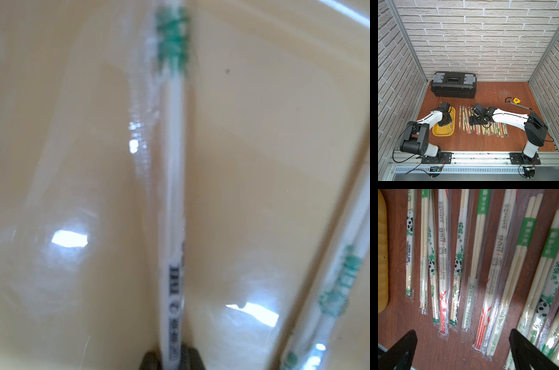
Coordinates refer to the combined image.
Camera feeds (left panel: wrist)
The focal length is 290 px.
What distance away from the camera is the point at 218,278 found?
8.7 cm

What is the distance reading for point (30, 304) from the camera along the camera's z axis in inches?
3.34

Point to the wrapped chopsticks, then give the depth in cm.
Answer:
[172, 177], 7.8 cm

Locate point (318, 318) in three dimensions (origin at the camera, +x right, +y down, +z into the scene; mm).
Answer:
(41, 39, 92)

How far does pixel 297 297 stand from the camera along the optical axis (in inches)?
3.57

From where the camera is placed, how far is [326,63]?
7.5 cm

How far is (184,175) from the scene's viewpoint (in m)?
0.078

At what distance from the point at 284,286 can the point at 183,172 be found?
0.045 m

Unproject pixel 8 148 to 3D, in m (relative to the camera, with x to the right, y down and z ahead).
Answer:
(-0.045, -0.009, 0.074)

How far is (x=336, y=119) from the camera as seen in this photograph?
3.09 inches

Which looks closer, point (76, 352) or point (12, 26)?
point (12, 26)

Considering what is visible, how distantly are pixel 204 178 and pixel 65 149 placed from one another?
0.037 m

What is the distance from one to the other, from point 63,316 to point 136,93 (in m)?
0.065

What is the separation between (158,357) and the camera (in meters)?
0.086

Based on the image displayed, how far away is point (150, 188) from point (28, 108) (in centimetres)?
3.5

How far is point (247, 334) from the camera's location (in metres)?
0.092
